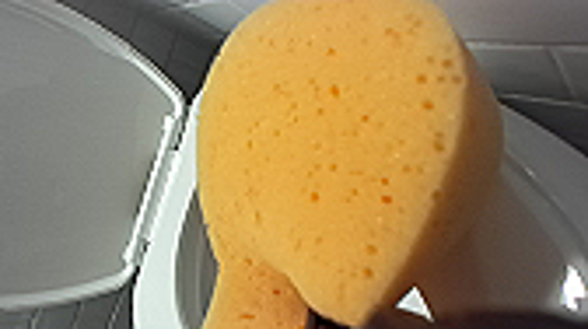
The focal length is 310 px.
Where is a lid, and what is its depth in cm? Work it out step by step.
Position in the image: (89, 106)
Opposite edges: (90, 292), (91, 26)
Size in pixels = sqrt((91 - 90)**2 + (292 - 26)**2) = 266 px
True size ~ 33.7 cm
Distance = focal length * true size / size in pixels = 310 * 33.7 / 266 = 39.3 cm
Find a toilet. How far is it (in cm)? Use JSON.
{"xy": [103, 225], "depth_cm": 40.8}
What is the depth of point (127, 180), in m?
0.412
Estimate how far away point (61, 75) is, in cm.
36.9
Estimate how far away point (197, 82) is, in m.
0.690
